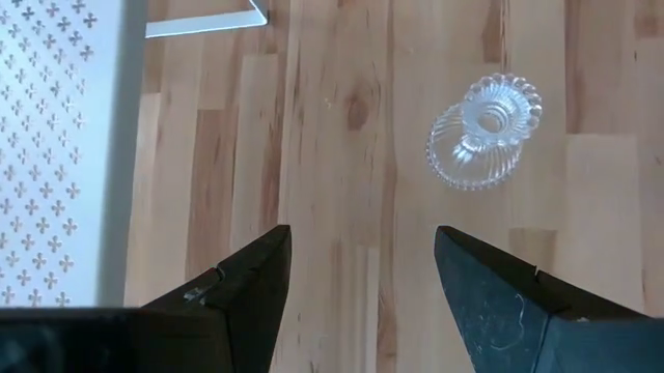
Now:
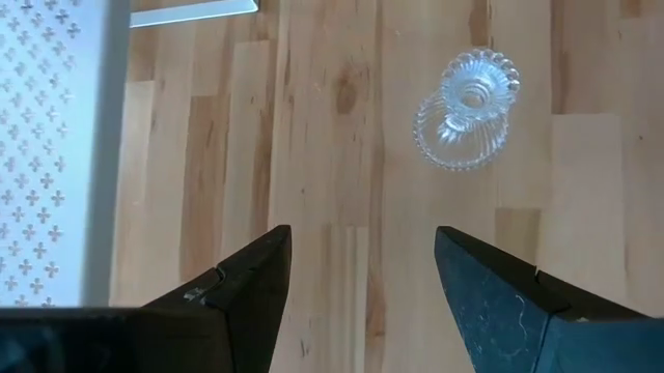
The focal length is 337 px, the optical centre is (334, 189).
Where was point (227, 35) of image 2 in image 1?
[236, 48]
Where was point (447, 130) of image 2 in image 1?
[463, 150]
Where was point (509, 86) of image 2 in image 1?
[531, 111]
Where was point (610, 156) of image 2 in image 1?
[627, 178]
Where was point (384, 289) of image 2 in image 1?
[395, 310]
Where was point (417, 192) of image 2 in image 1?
[429, 211]
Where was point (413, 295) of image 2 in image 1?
[425, 317]
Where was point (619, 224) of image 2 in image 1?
[637, 247]
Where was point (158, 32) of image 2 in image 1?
[164, 44]
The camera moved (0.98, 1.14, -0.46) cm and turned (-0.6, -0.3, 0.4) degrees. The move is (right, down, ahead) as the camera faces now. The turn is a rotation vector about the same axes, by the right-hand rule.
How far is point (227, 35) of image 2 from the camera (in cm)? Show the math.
Same point in image 1: (236, 48)
Lens distortion: small
With the camera's turn undone = (236, 48) rotated by (0.6, 0.3, -0.4) degrees = (236, 45)
Shift in y = 45 − 35 = 10 px
Pixels from centre = 45 − 189 = -144 px
Depth = (focal length × move down − pixels from centre × move ahead) / shift = (337 × 1.14 − (-144) × (-0.46)) / 10 = (384.18 − 66.24) / 10 = 317.94 / 10 = 31.8 cm
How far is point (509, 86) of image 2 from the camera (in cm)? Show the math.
Same point in image 1: (531, 111)
Lens distortion: small
With the camera's turn undone = (531, 111) rotated by (0.6, 0.3, -0.4) degrees = (533, 106)
Shift in x = 533 − 509 = 24 px
Pixels from centre = 533 − 334 = 199 px
Depth = (focal length × move right − pixels from centre × move ahead) / shift = (337 × 0.98 − 199 × (-0.46)) / 24 = (330.26 − (-91.54)) / 24 = 421.8 / 24 = 17.6 cm
